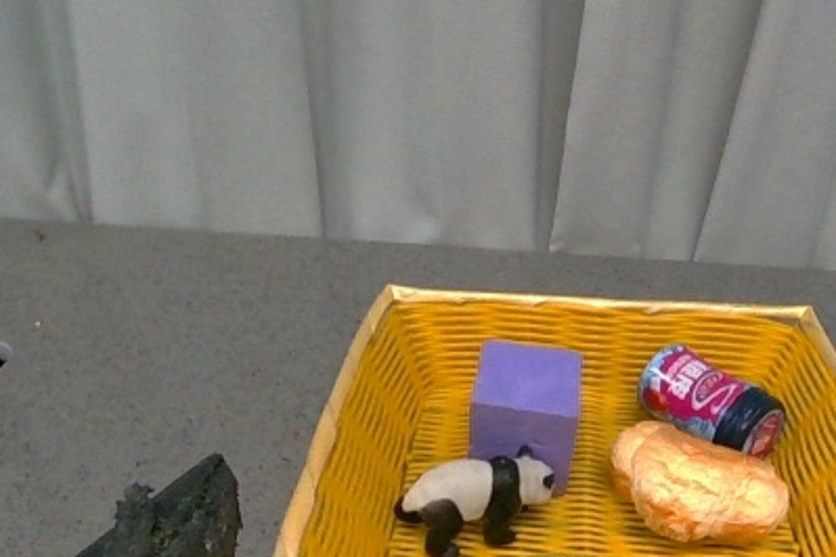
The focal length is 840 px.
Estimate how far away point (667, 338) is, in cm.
54.9
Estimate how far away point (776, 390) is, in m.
0.53
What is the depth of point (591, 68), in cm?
62.0
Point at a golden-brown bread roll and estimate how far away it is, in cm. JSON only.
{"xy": [694, 491], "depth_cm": 42.4}
